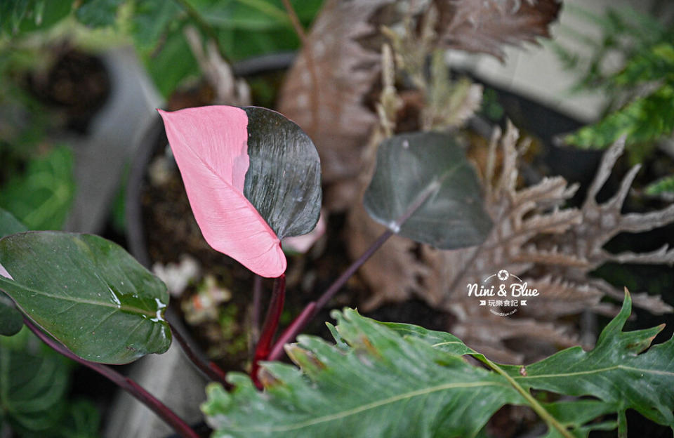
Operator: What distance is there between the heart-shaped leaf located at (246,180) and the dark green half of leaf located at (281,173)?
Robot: 0.021 m
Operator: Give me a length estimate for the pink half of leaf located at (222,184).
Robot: 0.093 m
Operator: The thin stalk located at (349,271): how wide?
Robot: 0.006 m
